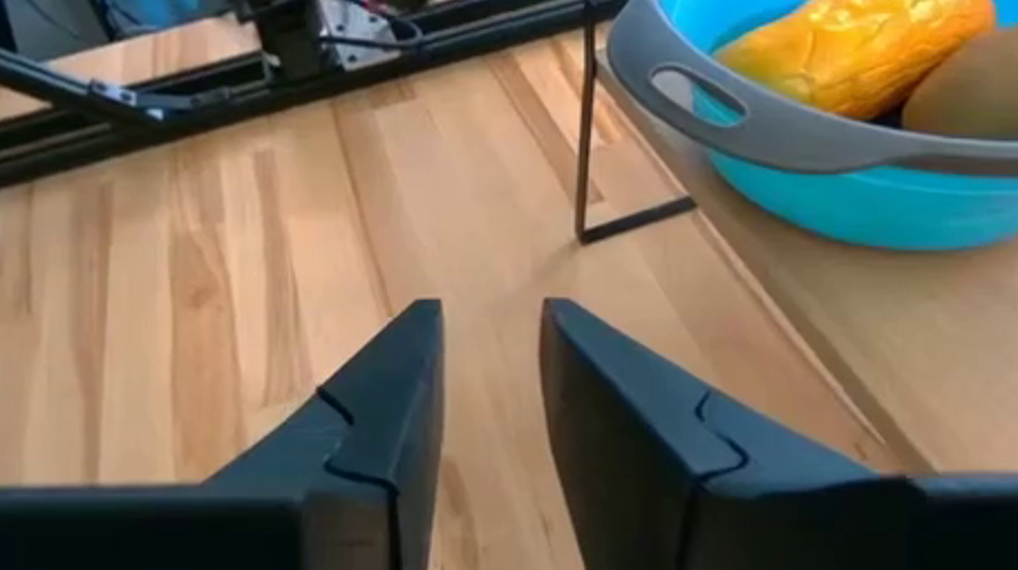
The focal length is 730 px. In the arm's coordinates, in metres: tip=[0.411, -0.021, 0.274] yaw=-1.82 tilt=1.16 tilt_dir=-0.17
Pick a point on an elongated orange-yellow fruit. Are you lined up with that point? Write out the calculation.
Elongated orange-yellow fruit: pixel (844, 30)
Going straight down, the gripper lands: below the image
Error right in the image ~ 0.135 m
Error up in the image ~ 0.189 m
Image right, in the arm's axes = (cos(yaw), sin(yaw)) = (cos(-1.82), sin(-1.82)) = (-0.247, -0.969)
Image up, in the arm's axes = (-sin(yaw), cos(yaw)) = (0.969, -0.247)
Move = error right * image right + error up * image up = 0.135 * (-0.247, -0.969) + 0.189 * (0.969, -0.247) = (0.150, -0.177) m
Target = tip + move = (0.411, -0.021) + (0.150, -0.177) = (0.561, -0.198) m
Distance to move = sqrt(0.150**2 + (-0.177)**2) = 0.232 m
Lined up (within 0.02 m)? 0.232 >= 0.02, so no
